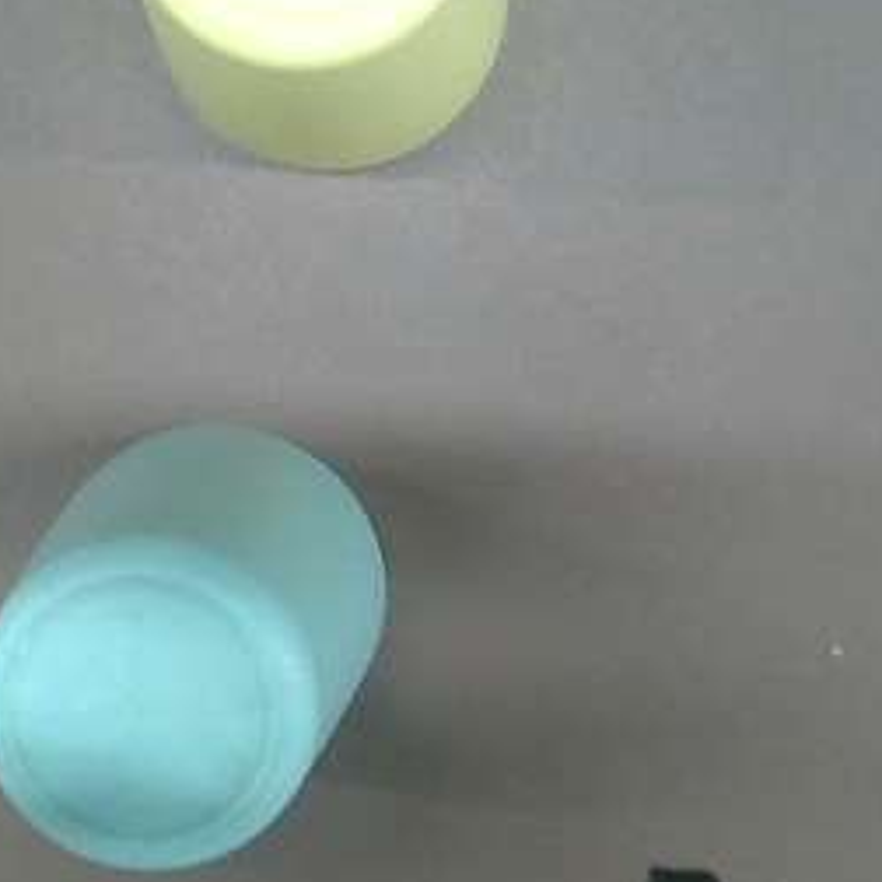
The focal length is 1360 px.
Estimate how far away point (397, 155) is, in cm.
28.9
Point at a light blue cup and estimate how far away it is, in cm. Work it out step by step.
Location: (180, 645)
Endpoints: (31, 558), (330, 734)
Span in pixels = sqrt((330 - 31)**2 + (734 - 558)**2) = 347 px
Physical span ~ 5.7 cm
Distance from the camera = focal length * physical span / span in pixels = 1360 * 5.7 / 347 = 22.3 cm
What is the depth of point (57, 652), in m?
0.216
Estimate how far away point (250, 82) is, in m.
0.226
